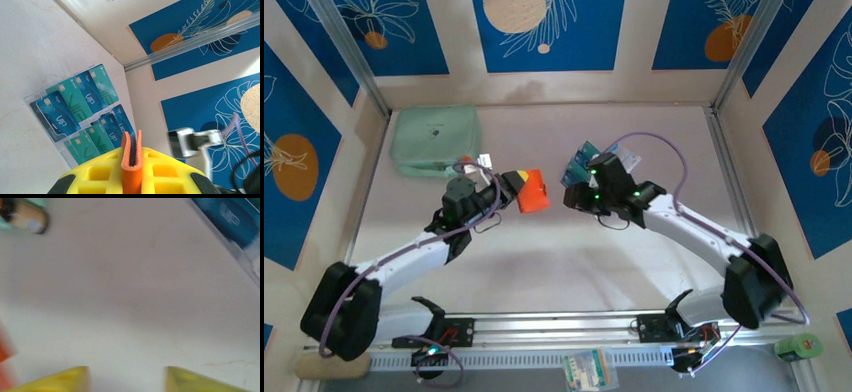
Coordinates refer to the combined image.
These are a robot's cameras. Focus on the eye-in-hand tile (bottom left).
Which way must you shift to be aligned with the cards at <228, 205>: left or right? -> right
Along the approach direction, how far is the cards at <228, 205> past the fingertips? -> 12.1 centimeters
